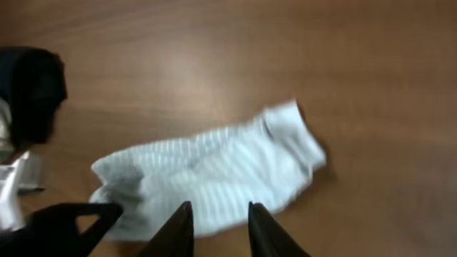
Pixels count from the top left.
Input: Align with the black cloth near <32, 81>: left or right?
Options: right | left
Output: left
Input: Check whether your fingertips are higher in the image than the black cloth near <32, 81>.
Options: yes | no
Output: no
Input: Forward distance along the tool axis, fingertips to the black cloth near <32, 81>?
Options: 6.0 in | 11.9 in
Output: 11.9 in
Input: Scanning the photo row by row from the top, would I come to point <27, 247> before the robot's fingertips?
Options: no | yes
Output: no
